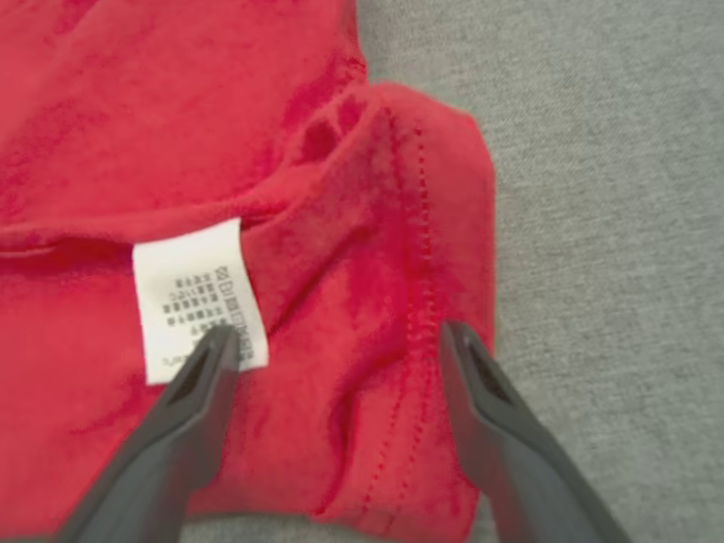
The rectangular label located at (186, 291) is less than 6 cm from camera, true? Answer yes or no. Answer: no
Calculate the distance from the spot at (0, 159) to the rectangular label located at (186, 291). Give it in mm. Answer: 81 mm
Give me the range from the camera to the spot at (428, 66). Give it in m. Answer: 0.155 m
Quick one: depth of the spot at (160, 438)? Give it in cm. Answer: 7.5 cm
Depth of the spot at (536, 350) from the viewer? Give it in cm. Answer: 10.7 cm
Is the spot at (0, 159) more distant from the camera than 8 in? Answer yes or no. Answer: no
